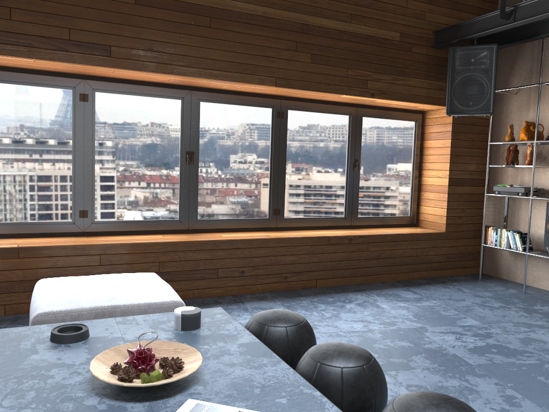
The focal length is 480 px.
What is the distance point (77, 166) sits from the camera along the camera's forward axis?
4200 millimetres

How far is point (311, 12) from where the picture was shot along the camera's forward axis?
4.54 metres

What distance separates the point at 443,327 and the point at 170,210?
104 inches

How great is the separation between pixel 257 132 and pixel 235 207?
81 centimetres

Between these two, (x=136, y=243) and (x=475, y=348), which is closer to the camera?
(x=475, y=348)

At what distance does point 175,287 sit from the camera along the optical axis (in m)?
4.20

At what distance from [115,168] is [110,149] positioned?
0.18 m

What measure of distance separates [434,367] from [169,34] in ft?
10.7

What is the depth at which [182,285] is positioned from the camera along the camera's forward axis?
13.9 feet

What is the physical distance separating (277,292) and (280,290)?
4cm

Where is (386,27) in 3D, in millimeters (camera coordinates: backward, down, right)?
(-4927, -1842, 1164)

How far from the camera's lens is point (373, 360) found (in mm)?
1957

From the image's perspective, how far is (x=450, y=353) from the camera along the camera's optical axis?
3205 millimetres

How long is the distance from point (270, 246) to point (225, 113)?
1.40 m

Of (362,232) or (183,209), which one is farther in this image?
(362,232)

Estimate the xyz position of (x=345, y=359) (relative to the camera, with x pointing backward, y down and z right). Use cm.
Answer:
(-191, 62, 28)

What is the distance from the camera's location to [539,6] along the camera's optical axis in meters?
4.10

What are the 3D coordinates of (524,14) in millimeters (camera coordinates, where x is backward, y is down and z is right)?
(-4232, -1692, 2221)

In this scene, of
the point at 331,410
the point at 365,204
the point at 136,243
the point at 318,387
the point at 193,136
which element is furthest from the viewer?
the point at 365,204

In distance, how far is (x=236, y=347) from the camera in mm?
2043

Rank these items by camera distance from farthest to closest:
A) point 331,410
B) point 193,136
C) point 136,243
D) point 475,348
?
point 193,136
point 136,243
point 475,348
point 331,410

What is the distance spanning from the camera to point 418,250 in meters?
5.37
